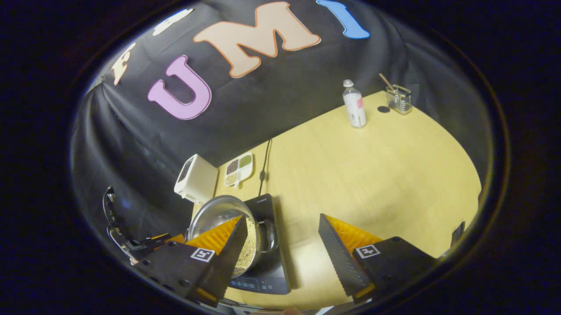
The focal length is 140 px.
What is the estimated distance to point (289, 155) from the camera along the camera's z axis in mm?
504

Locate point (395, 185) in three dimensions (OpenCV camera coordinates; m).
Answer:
(0.274, 0.066, 0.250)

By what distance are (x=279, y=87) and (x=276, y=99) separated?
0.056 meters

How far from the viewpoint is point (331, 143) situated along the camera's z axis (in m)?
0.447

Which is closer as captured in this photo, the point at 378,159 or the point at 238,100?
the point at 378,159

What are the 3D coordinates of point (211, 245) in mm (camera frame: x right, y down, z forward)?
(-54, 73, 79)

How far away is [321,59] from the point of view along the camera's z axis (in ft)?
1.232

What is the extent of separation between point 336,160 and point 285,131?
1.006 feet

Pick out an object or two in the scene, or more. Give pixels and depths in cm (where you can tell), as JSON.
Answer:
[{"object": "cooktop", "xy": [269, 267], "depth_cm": 22.0}, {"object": "small bottle", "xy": [354, 105], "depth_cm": 35.2}, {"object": "pot", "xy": [214, 216], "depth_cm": 33.2}, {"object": "glass holder", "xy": [399, 99]}]

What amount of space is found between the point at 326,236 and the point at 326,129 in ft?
1.535

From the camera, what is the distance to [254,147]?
0.659 metres

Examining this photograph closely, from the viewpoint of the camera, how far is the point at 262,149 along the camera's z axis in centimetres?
61.6

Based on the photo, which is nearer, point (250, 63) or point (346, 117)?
point (250, 63)

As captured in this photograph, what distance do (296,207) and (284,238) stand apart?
0.332ft

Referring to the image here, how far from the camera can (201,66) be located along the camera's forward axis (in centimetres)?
33.3

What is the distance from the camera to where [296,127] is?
1.995 ft

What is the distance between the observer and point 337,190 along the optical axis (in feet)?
1.084
